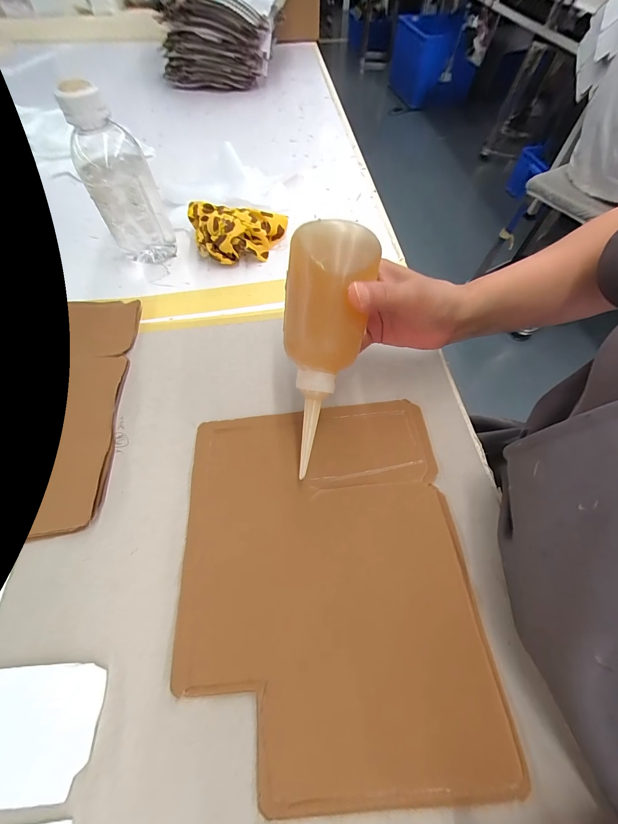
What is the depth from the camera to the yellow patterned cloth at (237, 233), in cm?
40.1
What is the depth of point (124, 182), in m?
0.324
